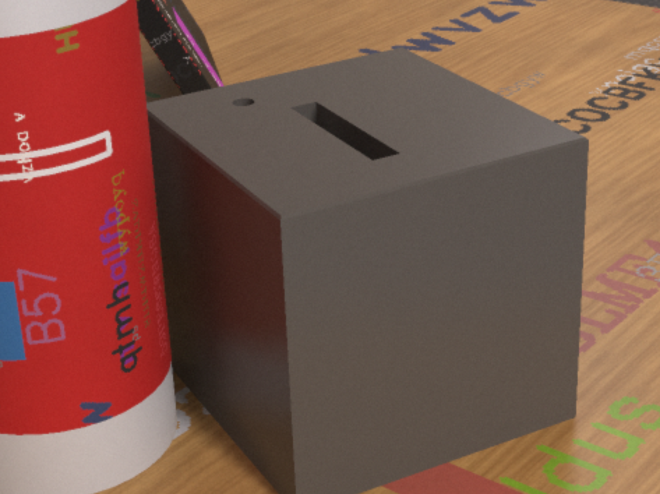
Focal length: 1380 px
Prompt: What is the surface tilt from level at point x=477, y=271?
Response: approximately 90 deg

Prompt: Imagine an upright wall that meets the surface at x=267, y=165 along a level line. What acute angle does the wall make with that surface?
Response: approximately 90 deg

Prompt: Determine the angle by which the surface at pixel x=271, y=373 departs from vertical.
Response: approximately 0 deg

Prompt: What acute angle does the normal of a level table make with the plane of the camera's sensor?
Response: approximately 26 deg

